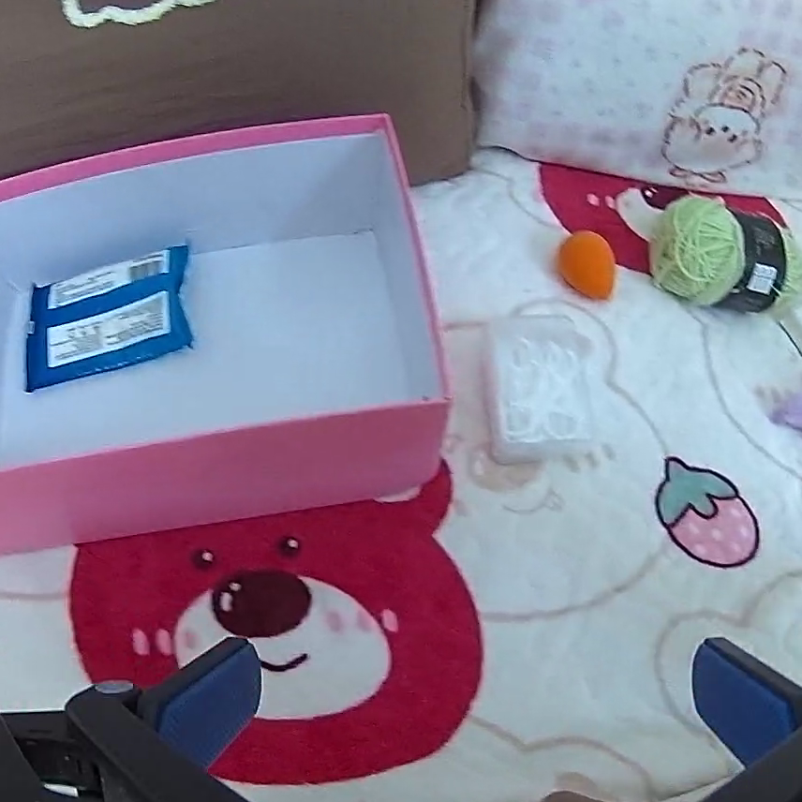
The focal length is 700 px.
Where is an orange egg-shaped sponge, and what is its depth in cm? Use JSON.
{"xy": [585, 257], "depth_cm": 46.3}
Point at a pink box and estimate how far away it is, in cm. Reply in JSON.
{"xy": [309, 393], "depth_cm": 42.1}
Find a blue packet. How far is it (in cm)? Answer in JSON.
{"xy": [116, 317], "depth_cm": 40.0}
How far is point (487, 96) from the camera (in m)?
0.47
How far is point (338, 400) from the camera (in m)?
0.42
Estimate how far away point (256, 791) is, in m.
0.32
